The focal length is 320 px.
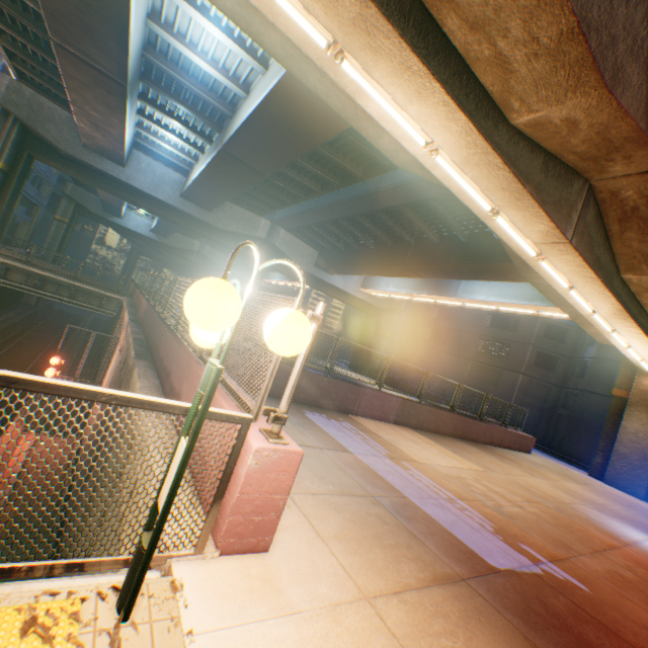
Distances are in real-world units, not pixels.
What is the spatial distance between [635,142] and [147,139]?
21577mm

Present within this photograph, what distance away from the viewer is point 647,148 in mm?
6141

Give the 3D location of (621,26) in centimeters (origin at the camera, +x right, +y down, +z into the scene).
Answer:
(433, -433, 472)

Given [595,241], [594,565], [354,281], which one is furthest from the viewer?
[354,281]

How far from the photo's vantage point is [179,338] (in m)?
6.60

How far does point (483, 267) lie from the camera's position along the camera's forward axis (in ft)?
49.6

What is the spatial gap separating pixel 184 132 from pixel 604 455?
27315 mm

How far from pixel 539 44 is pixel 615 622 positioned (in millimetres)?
7425

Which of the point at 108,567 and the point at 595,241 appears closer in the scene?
the point at 108,567

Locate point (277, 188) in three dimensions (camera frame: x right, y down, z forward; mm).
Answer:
(-2739, -8037, 19266)

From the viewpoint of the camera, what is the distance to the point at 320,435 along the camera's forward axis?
6.84 m

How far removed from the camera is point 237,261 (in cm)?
4641

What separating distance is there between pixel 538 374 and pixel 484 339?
622 centimetres

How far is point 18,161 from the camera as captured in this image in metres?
18.3

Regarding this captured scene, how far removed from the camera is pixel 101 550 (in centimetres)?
495

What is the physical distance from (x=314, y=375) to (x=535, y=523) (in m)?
5.84

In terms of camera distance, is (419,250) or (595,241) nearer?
(595,241)

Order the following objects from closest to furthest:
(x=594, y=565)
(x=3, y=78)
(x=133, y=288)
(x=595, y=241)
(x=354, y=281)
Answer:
(x=594, y=565) → (x=595, y=241) → (x=3, y=78) → (x=133, y=288) → (x=354, y=281)

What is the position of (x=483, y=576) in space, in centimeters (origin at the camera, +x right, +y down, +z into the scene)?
(183, 290, 372)

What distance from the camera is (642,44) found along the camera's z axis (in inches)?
203

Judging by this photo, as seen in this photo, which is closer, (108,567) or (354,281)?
(108,567)

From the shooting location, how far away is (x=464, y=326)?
38.4 metres

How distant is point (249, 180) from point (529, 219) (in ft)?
38.9
